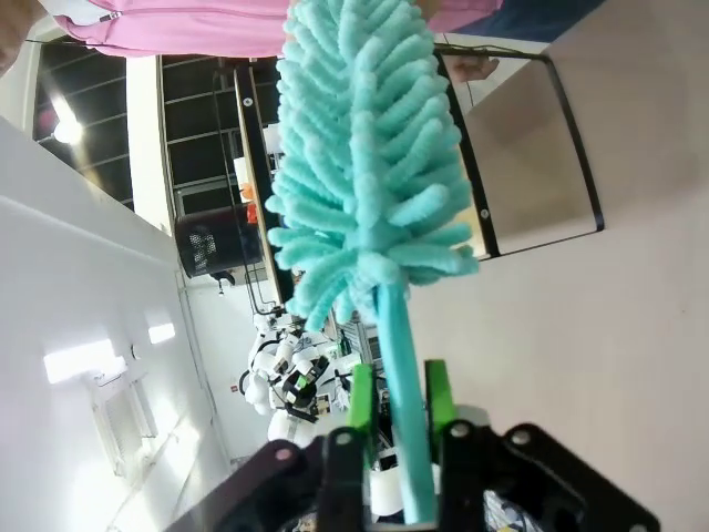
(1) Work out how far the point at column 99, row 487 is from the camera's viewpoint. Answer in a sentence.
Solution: That's 2.01 metres.
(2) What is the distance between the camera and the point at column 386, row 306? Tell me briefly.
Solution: Looks like 0.13 metres.
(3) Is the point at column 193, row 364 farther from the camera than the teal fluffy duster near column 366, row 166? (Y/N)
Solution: Y.
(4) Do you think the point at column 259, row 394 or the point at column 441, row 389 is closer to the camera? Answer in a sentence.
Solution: The point at column 441, row 389 is closer to the camera.
